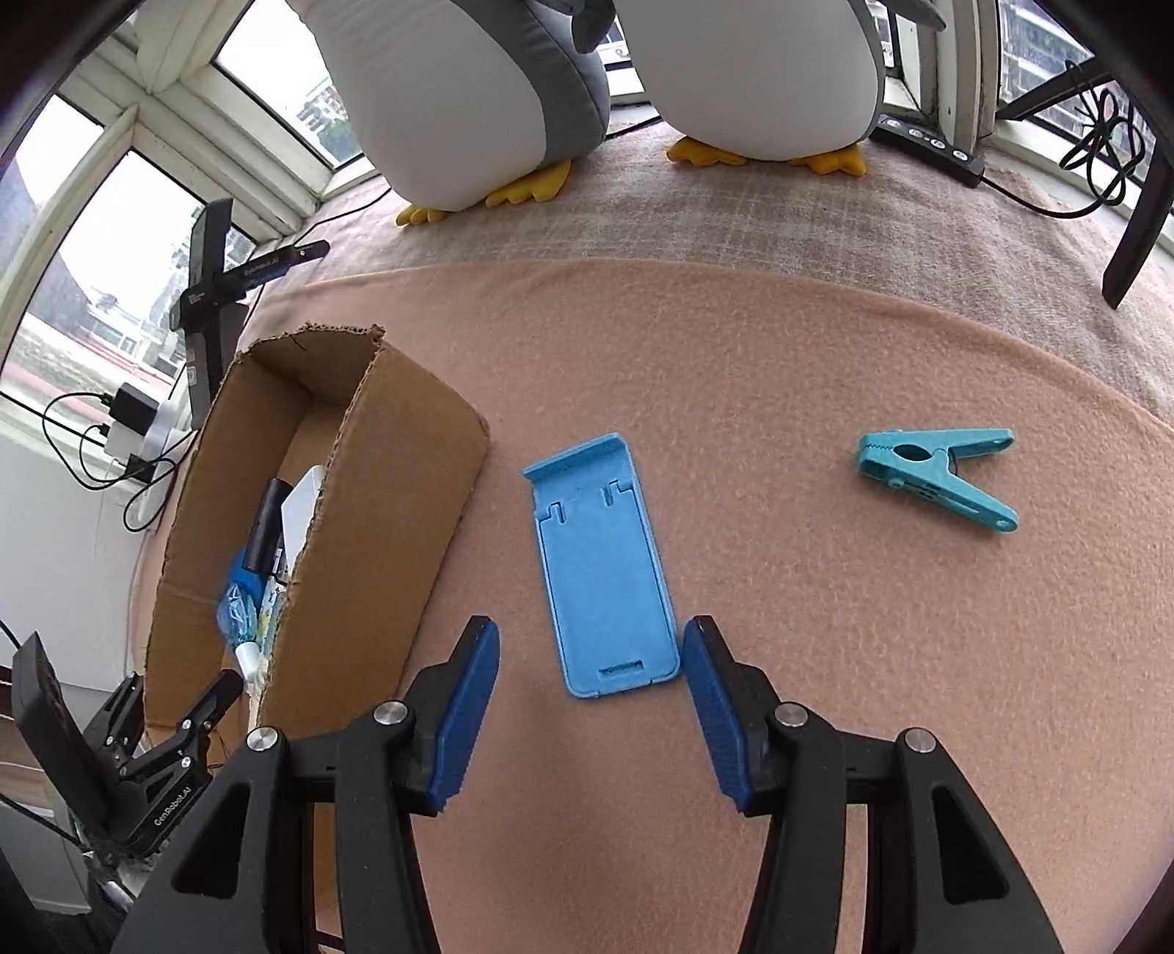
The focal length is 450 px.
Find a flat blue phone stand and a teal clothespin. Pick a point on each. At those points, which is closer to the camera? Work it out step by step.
Flat blue phone stand: pixel (604, 557), depth ≈ 13.8 cm
Teal clothespin: pixel (936, 478), depth ≈ 9.7 cm
Depths: 9.7 < 13.8
Closer to the camera: teal clothespin
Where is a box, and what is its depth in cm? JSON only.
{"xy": [382, 514], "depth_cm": 12.6}
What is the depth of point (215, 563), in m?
0.201
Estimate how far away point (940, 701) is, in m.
0.089
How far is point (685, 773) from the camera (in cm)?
11.3
